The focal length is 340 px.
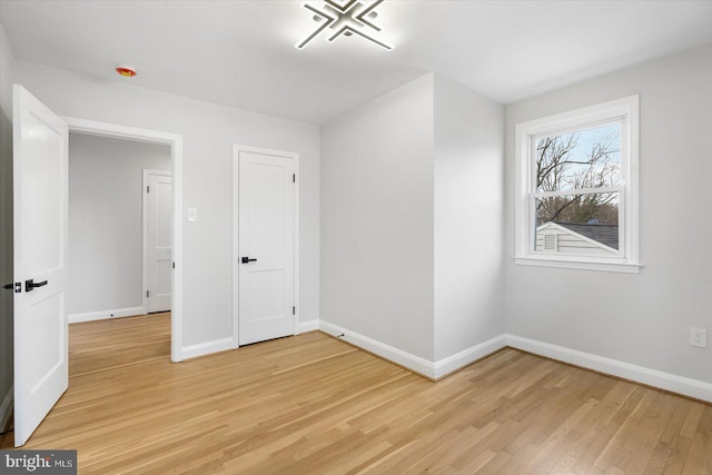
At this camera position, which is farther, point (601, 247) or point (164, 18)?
point (601, 247)

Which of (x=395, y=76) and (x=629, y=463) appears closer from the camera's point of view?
(x=629, y=463)

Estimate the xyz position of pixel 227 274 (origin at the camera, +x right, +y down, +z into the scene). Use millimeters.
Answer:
(-1343, 384, 3592)

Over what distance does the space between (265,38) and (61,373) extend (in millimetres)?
2845

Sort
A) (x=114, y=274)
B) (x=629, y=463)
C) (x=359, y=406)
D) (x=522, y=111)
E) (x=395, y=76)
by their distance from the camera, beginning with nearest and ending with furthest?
(x=629, y=463)
(x=359, y=406)
(x=395, y=76)
(x=522, y=111)
(x=114, y=274)

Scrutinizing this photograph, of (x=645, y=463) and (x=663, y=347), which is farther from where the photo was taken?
(x=663, y=347)

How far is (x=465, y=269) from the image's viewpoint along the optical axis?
3.18 m

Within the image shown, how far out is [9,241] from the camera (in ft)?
8.19

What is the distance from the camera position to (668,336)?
2637 mm

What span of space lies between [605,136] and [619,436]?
2.40m

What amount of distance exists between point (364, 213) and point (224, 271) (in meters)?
1.58

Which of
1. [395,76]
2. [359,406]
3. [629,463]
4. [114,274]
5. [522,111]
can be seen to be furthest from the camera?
[114,274]

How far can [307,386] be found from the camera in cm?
273

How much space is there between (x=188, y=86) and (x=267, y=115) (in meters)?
0.91

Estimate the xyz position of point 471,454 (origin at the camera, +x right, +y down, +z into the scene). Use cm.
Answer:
(64, 120, 191)

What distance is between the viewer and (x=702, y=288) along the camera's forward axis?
98.3 inches

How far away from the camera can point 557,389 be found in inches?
105

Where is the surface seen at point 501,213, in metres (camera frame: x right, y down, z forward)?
(1.52, -0.26, 3.61)

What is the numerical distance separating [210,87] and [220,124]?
47 cm

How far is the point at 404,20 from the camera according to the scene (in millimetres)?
2158

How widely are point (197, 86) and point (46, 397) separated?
2.62m

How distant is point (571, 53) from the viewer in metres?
2.57

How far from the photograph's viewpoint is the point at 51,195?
2.39 metres
